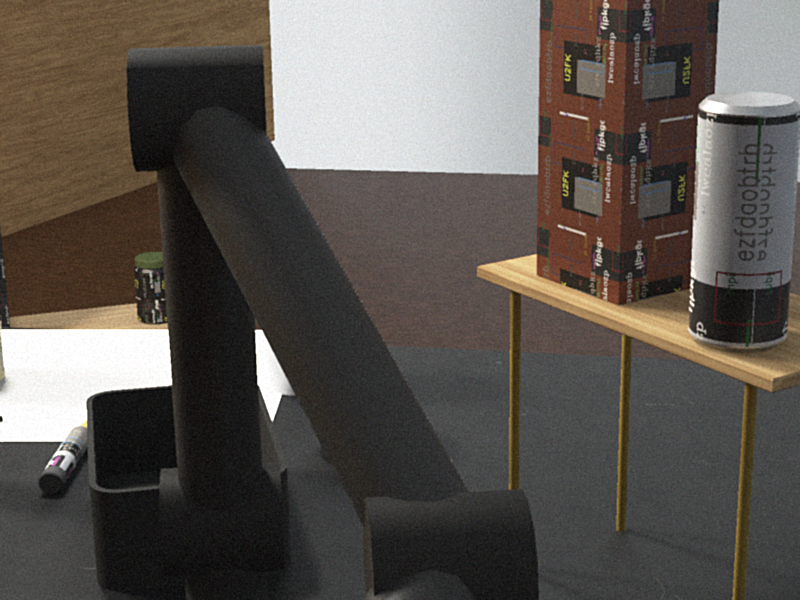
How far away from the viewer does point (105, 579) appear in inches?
39.51

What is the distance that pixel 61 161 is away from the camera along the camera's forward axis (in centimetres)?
526.4

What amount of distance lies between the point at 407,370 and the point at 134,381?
0.825 feet

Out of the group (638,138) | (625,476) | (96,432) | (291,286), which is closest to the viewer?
(291,286)

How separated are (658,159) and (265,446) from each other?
389mm

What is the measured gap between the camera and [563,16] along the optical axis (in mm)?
891

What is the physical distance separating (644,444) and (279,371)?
1.083 feet

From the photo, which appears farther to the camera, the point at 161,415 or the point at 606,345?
the point at 606,345

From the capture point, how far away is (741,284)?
79.8cm

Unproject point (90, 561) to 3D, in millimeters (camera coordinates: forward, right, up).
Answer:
(1045, -214, -181)

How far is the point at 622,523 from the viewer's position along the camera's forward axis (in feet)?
3.525

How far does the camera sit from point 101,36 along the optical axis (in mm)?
5377

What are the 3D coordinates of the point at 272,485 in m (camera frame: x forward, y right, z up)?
(0.832, -0.070, -0.102)

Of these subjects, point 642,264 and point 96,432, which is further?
point 96,432

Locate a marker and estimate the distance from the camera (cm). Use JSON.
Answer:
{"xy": [64, 460], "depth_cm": 116.9}

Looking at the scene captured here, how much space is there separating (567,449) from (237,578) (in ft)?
1.456

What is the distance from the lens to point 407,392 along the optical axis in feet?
2.170

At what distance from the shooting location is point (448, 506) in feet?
2.033
